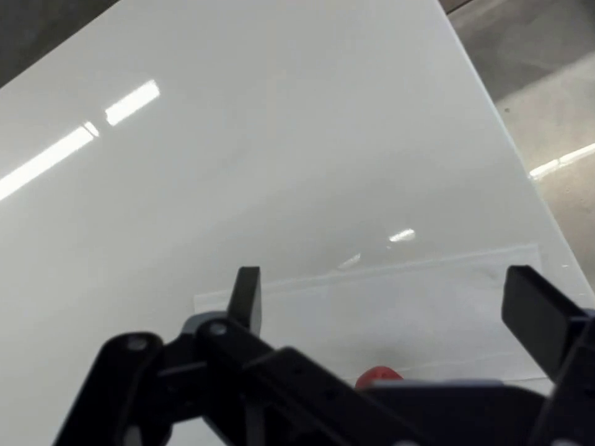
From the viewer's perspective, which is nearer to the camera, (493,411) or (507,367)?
(493,411)

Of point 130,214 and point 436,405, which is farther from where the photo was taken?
point 130,214

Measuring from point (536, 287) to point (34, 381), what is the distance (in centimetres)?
39.7

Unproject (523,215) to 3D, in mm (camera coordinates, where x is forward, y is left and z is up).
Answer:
(271, -135, 4)

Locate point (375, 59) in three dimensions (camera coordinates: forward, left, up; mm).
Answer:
(295, -50, 106)

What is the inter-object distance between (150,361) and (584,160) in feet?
1.43

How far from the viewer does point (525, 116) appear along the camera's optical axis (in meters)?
0.42

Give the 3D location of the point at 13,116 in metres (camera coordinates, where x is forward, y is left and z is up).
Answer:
(0.382, 0.237, 0.090)

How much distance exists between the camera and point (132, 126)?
13.76 inches

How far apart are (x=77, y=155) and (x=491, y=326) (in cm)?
32.8

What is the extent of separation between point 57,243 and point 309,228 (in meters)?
0.21

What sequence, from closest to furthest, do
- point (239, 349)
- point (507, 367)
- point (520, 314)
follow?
point (239, 349), point (520, 314), point (507, 367)

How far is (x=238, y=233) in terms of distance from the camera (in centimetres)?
32.6

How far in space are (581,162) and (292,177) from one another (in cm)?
28.1

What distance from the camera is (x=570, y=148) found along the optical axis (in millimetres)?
415

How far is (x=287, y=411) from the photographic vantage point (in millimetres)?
84

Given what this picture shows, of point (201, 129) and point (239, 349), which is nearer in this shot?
point (239, 349)

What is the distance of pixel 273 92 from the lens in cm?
31.6

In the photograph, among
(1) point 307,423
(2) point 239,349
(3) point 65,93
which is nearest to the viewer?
(1) point 307,423

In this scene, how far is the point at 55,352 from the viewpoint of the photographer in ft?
1.23

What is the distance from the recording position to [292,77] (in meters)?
0.31

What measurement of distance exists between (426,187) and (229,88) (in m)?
0.15

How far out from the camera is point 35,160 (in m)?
0.38
